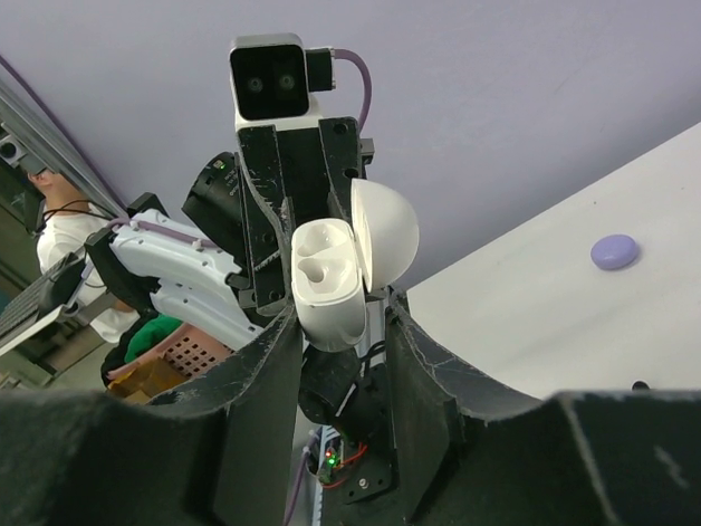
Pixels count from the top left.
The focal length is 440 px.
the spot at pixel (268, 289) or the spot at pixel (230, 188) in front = spot at pixel (268, 289)
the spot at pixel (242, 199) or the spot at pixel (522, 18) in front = spot at pixel (242, 199)
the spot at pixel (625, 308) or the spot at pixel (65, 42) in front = spot at pixel (625, 308)
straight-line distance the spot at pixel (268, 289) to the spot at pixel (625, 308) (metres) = 0.420
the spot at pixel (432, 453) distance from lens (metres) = 0.064
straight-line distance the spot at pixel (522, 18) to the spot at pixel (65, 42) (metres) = 0.657
